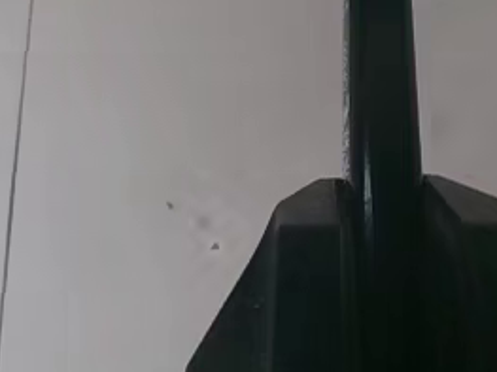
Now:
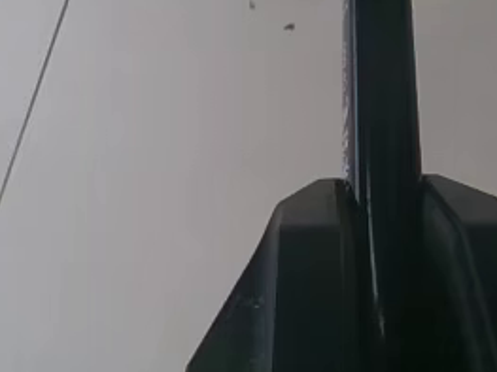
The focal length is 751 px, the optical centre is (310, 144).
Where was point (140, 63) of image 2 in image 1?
[81, 297]
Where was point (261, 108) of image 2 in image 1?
[193, 323]
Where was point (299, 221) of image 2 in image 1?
on the gripper
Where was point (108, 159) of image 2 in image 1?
out of view
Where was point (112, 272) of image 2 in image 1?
out of view
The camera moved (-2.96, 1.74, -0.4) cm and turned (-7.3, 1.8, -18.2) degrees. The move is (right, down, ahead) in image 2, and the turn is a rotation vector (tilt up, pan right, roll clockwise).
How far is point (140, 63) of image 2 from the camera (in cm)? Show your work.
In image 1: (81, 297)
Lens distortion: small
Corrected for the turn = (81, 297) rotated by (7.3, -1.8, 18.2) degrees = (37, 120)
Disparity in x = 37 - 140 = -103 px
Pixels from centre = 37 - 310 = -273 px
Depth = (focal length * move right - pixels from centre * move ahead) / disparity = (751 * (-2.96) - (-273) * (-0.4)) / (-103) = (-2222.96 - 109.2) / (-103) = -2332.16 / (-103) = 22.6 cm
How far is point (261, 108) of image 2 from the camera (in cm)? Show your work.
In image 1: (193, 323)
Lens distortion: small
Corrected for the turn = (193, 323) rotated by (7.3, -1.8, 18.2) degrees = (137, 178)
Disparity in x = 137 - 261 = -124 px
Pixels from centre = 137 - 310 = -173 px
Depth = (focal length * move right - pixels from centre * move ahead) / disparity = (751 * (-2.96) - (-173) * (-0.4)) / (-124) = (-2222.96 - 69.2) / (-124) = -2292.16 / (-124) = 18.5 cm
